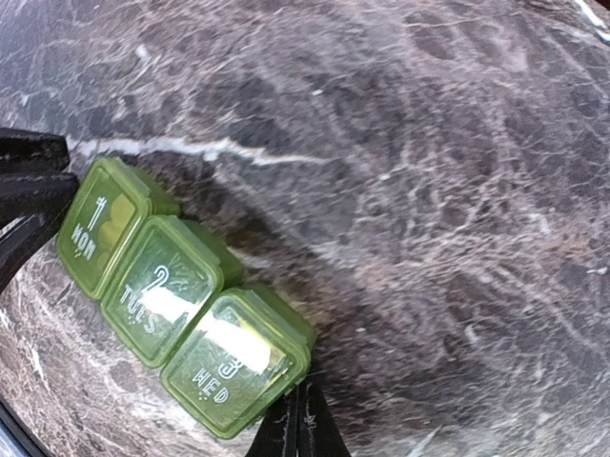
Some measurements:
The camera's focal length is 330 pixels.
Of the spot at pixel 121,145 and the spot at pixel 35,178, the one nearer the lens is the spot at pixel 35,178.
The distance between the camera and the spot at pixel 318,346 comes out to 9.7 cm.
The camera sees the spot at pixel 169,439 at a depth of 11.5 cm.
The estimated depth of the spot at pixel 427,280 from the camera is 8.9 cm.
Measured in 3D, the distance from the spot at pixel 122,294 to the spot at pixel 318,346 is 6.1 cm.
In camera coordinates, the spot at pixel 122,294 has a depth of 8.2 cm.
